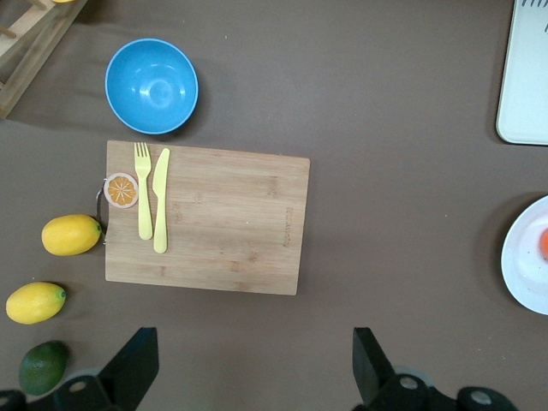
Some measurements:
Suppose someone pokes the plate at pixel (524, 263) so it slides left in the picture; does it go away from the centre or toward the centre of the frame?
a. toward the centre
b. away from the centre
a. toward the centre
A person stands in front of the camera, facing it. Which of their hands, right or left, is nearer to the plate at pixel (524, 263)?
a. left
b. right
a. left
